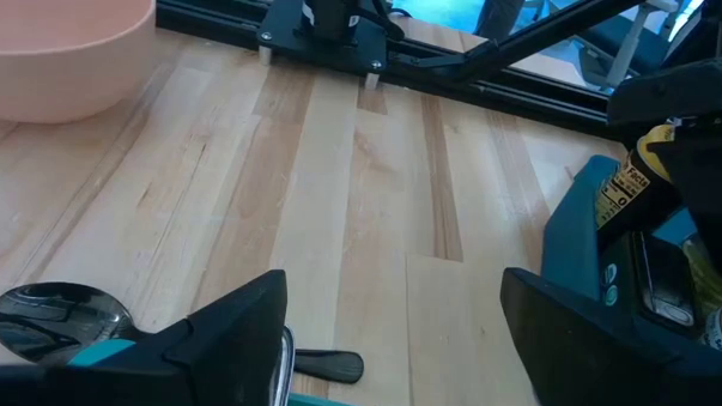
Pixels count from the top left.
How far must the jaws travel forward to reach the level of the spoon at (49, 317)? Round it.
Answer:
5 centimeters
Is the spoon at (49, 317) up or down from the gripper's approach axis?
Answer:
Down
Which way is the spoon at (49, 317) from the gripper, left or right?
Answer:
Left
